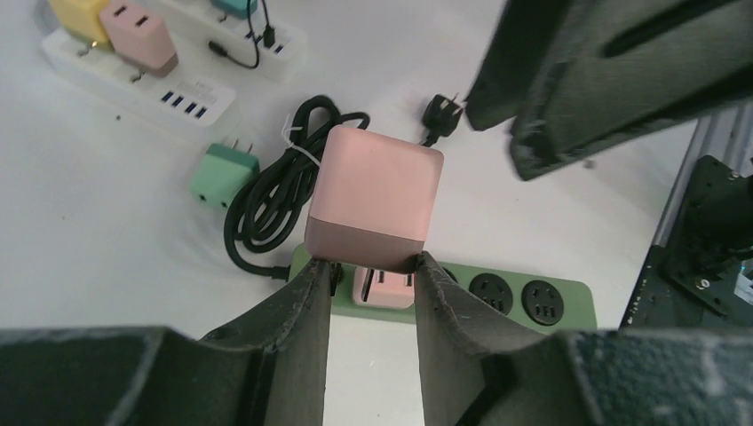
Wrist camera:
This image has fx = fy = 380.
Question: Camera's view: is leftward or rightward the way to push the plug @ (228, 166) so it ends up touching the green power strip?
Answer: rightward

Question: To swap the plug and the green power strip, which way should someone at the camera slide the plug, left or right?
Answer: right

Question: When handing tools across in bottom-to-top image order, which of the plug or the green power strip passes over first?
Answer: the green power strip

